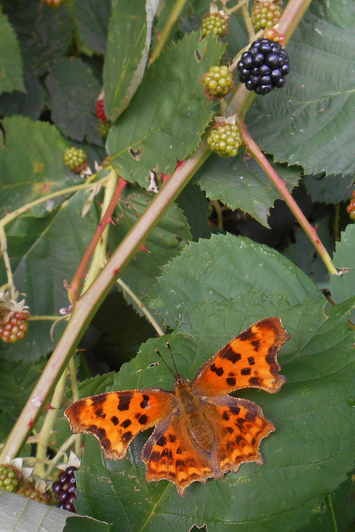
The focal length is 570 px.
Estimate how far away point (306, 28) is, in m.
0.159
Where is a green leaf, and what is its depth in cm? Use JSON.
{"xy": [226, 275], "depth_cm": 14.8}
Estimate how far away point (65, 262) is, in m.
0.182
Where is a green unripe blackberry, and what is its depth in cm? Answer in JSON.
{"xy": [225, 140], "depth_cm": 14.1}
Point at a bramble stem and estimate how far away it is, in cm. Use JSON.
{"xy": [287, 197], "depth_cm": 14.5}
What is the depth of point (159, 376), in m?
0.134
